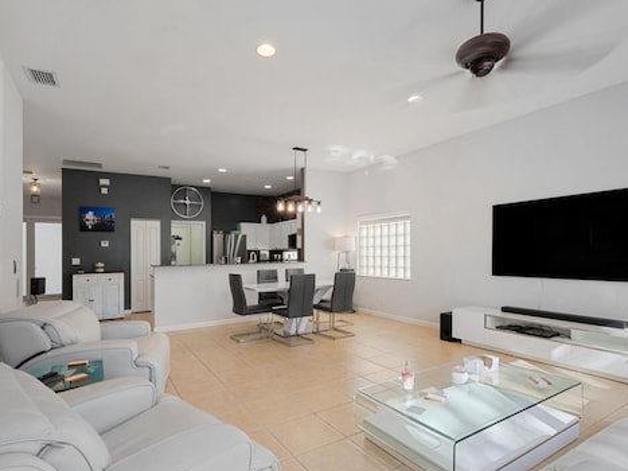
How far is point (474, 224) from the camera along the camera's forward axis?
16.1 ft

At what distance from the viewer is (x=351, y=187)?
7108mm

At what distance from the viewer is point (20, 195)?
126 inches

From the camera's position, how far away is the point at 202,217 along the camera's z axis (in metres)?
8.28

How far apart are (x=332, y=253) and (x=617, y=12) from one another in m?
5.22

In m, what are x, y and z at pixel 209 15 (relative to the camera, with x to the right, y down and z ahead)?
(-0.73, -1.51, 2.38)

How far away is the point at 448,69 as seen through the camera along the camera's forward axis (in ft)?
10.2

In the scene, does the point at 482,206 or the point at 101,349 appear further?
the point at 482,206

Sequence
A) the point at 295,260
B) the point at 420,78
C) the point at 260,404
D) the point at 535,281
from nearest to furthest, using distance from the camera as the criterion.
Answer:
1. the point at 260,404
2. the point at 420,78
3. the point at 535,281
4. the point at 295,260

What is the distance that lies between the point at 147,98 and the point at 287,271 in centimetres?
366

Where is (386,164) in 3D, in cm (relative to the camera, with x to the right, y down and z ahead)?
(129, -125, 624)

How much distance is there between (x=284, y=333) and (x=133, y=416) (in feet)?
11.6

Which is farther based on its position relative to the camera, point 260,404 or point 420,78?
point 420,78

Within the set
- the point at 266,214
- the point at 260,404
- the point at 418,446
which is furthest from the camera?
the point at 266,214

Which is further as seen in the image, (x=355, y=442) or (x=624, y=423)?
(x=355, y=442)

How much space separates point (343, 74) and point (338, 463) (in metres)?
3.08

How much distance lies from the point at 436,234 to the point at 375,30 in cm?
350

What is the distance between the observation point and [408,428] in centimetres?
221

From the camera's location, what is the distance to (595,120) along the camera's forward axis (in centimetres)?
379

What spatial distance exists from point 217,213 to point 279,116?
5.44 metres

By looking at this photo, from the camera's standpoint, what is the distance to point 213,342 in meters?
4.61

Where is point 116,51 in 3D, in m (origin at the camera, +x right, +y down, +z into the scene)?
(-1.61, -1.48, 2.75)

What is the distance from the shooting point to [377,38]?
2.67m
